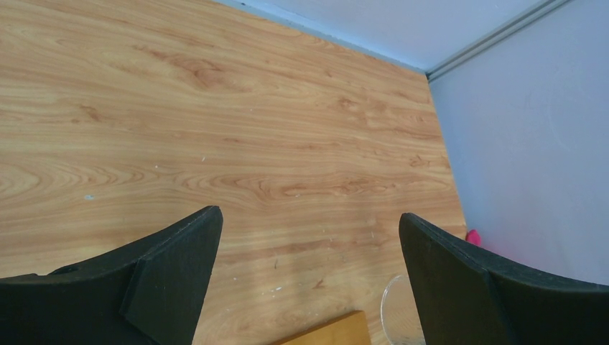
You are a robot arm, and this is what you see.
In this image, the spot at column 350, row 295 is behind the spot at column 8, row 131 by roughly 20.2 centimeters.
For the spot at column 246, row 28 versus the spot at column 430, row 321, the deeper object is the spot at column 246, row 28.
Seen from the camera, of the spot at column 380, row 252 and the spot at column 17, row 289 the further one is the spot at column 380, row 252.
In this image, the depth of the spot at column 253, row 104 is roughly 52.4 centimeters.
The Euclidean distance from the spot at column 380, row 252 to the spot at column 8, row 131 measures 56.7 centimeters.
